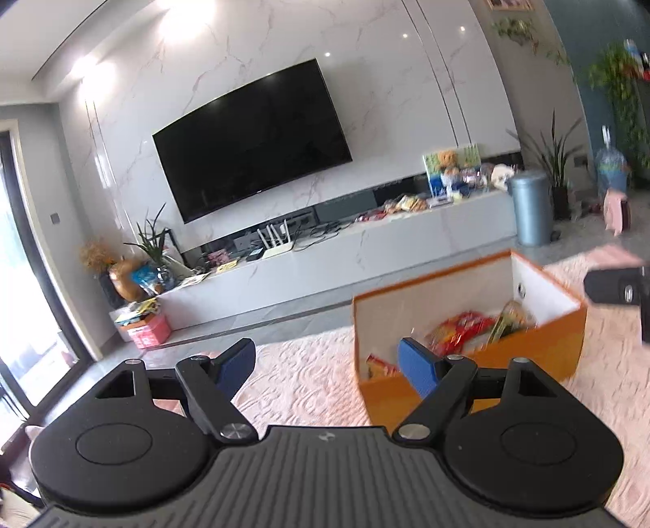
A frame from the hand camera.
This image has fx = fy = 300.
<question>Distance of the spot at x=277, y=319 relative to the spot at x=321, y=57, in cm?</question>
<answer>161 cm.</answer>
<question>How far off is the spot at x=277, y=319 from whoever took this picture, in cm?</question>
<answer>168 cm.</answer>
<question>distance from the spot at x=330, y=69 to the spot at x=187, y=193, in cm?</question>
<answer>121 cm.</answer>
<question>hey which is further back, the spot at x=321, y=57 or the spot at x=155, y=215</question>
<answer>The spot at x=155, y=215.</answer>
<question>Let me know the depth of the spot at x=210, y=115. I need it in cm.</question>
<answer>159 cm.</answer>
